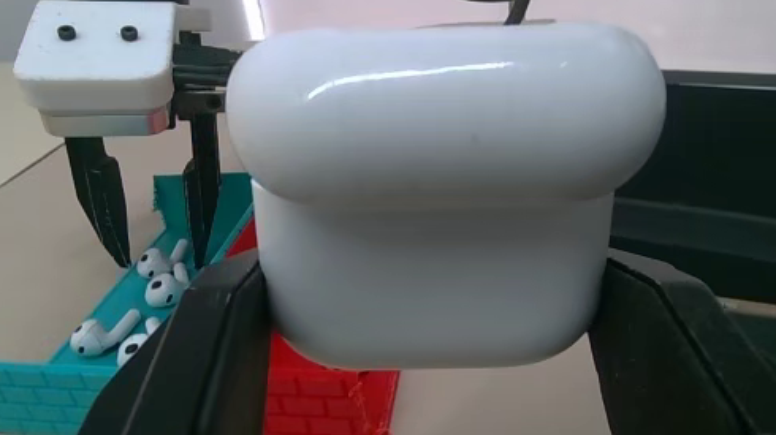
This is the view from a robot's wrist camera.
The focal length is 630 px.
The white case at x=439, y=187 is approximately 45 millimetres in width.
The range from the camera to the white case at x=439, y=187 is 71 millimetres.
